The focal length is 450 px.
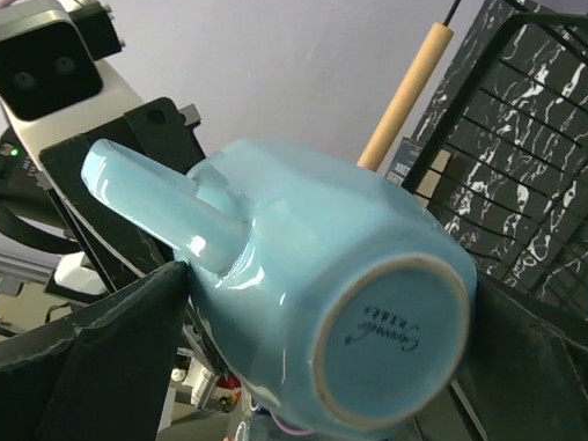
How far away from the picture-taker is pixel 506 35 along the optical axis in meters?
0.342

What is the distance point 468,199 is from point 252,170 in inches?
19.35

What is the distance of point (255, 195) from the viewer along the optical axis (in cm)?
12.0

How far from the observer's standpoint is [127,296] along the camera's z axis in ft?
0.370

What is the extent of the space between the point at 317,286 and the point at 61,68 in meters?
0.176

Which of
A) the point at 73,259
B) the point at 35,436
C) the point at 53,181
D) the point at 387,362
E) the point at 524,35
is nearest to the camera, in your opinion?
the point at 35,436

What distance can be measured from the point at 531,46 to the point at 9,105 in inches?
22.23

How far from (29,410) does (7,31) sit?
0.176 metres

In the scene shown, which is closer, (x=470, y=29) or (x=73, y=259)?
(x=73, y=259)

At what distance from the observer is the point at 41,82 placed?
0.207 metres

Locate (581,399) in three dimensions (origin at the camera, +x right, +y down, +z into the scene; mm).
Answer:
(47, 29, 71)

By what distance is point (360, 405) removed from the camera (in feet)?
0.361

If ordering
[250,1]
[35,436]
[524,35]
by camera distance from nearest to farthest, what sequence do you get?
[35,436] → [524,35] → [250,1]

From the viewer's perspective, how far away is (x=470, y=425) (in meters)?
0.441

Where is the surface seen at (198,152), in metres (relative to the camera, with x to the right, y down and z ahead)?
(-0.043, -0.031, 0.208)

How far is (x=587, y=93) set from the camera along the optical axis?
0.434 meters

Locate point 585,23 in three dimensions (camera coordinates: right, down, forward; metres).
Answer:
(0.180, -0.122, 0.263)

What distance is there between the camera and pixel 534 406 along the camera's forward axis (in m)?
0.088

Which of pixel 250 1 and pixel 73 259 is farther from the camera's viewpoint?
pixel 250 1

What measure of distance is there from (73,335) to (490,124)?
58.3cm

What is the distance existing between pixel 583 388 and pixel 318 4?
0.732 m

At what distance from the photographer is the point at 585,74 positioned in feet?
1.461
